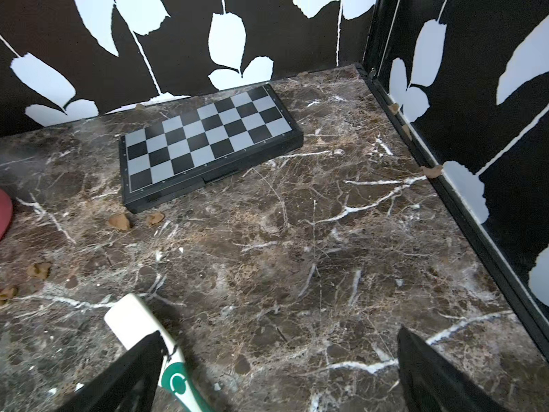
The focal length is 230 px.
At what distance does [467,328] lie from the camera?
239 mm

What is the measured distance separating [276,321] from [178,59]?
0.49 meters

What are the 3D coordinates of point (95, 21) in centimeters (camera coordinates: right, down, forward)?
(-30.8, -29.5, 40.6)

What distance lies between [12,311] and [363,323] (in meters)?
0.43

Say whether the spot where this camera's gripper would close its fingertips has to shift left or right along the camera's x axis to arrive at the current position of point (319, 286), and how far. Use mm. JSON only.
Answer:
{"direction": "right", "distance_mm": 53}

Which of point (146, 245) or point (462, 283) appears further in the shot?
point (146, 245)

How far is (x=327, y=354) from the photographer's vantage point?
239 millimetres

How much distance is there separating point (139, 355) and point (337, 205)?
0.29 m

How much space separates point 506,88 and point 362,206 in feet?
0.68

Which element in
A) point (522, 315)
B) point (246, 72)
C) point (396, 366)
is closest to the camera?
point (396, 366)

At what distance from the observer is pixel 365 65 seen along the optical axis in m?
0.54

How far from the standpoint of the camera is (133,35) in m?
0.43

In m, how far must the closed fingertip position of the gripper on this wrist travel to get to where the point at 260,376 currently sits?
0.18

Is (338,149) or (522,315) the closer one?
(522,315)

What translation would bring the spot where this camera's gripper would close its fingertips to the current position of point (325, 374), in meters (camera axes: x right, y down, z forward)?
(0.051, 0.107, 0.136)

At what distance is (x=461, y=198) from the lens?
362mm

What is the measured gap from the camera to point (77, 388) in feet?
0.79

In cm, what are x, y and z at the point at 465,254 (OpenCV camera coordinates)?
(23.2, 5.6, 27.7)

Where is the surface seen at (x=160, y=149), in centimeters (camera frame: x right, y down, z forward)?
(-18.4, -8.5, 37.4)

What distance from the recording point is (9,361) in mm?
259

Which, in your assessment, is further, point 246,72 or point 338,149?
point 246,72

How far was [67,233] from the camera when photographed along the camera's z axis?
0.34 metres

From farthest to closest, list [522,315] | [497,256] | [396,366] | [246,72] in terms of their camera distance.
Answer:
[246,72] → [497,256] → [522,315] → [396,366]

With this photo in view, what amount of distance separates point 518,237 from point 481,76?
0.654 ft

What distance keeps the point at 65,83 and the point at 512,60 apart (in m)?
0.72

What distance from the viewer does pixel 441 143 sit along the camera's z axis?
39.0 cm

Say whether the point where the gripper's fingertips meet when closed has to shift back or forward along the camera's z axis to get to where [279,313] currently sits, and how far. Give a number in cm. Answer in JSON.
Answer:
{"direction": "forward", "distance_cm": 16.9}
